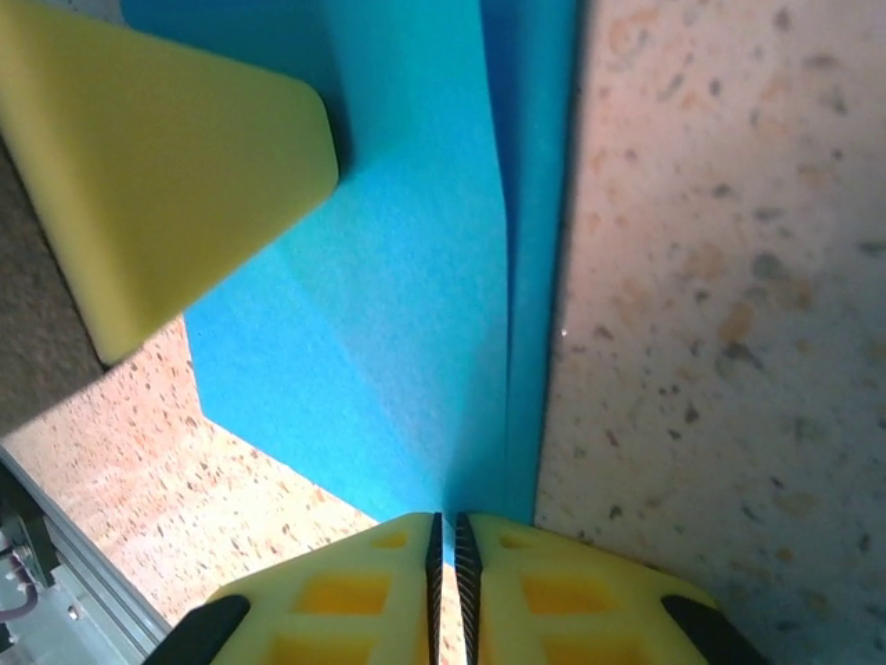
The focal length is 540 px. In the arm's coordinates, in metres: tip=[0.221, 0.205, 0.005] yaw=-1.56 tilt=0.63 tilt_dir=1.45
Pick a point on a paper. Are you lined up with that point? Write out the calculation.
Paper: pixel (402, 305)
Spot straight below the gripper: (454, 538)
Error right in the image ≈ -0.008 m
Error up in the image ≈ 0.041 m
Image right, in the arm's axes = (cos(yaw), sin(yaw)) = (cos(-1.56), sin(-1.56)) = (0.011, -1.000)
Image up, in the arm's axes = (-sin(yaw), cos(yaw)) = (1.000, 0.011)
Move = error right × image right + error up × image up = -0.008 × (0.011, -1.000) + 0.041 × (1.000, 0.011) = (0.041, 0.008) m
Target = tip + move = (0.221, 0.205) + (0.041, 0.008) = (0.262, 0.213) m
Distance to move = √(0.041² + 0.008²) = 0.042 m
Lined up (within 0.02 m)? 0.042 ≥ 0.02, so no
